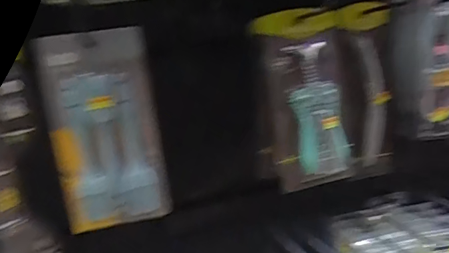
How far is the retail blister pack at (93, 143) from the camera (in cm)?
45.0
